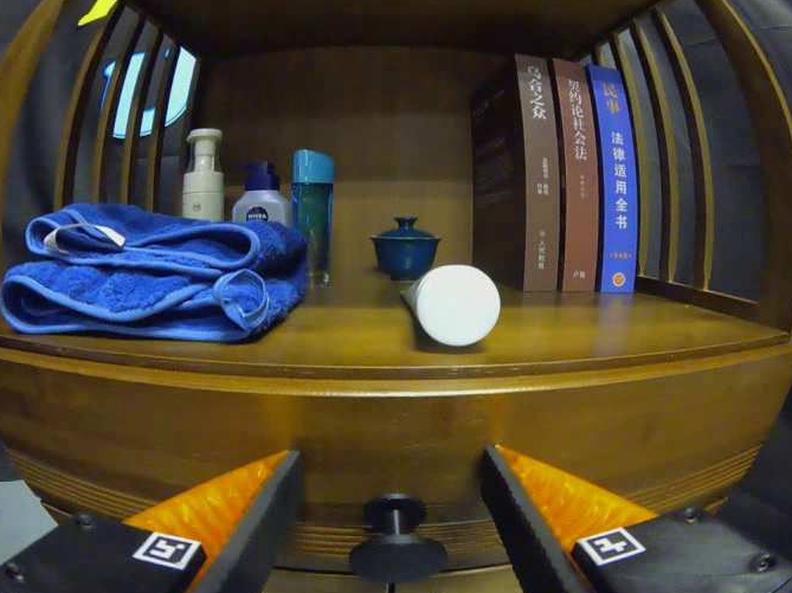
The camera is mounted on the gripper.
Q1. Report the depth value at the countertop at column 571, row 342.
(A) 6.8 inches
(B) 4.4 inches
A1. A

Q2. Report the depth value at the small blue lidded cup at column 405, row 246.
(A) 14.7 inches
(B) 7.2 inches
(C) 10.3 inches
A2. A

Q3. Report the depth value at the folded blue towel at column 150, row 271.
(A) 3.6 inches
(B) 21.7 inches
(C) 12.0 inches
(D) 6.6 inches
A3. D

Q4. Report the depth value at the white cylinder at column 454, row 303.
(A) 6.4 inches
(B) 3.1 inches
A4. A

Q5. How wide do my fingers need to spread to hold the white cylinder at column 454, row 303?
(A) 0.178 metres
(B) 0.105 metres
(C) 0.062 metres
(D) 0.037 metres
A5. D

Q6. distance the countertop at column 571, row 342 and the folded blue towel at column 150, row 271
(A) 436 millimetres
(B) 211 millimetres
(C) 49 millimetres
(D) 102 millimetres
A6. B

